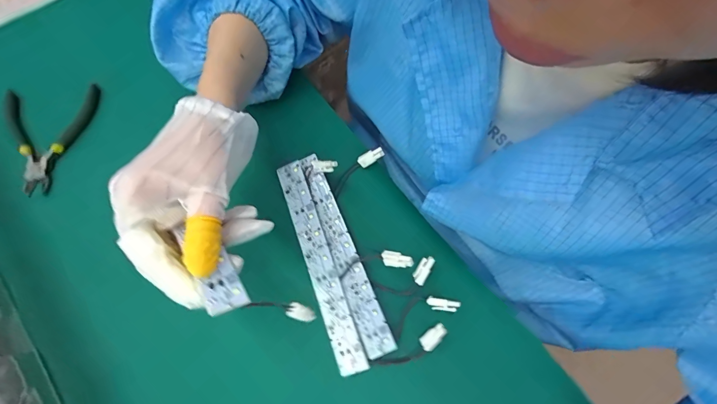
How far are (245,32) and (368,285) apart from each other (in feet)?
0.813

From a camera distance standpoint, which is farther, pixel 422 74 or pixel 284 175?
pixel 284 175

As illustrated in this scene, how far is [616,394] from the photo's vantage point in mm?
946

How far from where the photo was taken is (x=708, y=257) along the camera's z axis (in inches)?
8.26

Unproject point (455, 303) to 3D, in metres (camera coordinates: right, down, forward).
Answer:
(0.083, 0.087, 0.317)

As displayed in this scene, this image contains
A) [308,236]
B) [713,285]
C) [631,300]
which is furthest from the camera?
[308,236]

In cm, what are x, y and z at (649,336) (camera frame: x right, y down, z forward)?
(19.8, 9.2, 25.3)

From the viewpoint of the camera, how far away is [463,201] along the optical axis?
0.280m

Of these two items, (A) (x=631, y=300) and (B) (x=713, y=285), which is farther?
(A) (x=631, y=300)

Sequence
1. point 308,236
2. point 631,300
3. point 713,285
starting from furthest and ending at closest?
point 308,236
point 631,300
point 713,285

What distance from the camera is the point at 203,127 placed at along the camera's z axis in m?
0.239

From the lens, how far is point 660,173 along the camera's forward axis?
0.187 meters

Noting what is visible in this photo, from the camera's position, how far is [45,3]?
432mm

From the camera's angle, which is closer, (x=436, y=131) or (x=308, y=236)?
(x=436, y=131)

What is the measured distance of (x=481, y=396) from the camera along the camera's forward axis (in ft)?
1.375

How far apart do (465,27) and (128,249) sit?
238mm

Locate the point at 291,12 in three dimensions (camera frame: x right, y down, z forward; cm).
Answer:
(-6.3, -17.7, 34.6)

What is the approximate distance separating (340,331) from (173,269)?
0.151m

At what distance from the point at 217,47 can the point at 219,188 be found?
0.145 m

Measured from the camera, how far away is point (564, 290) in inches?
12.61

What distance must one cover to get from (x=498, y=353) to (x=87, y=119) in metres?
0.527

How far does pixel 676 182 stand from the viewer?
183 millimetres

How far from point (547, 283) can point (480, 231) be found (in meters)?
0.103
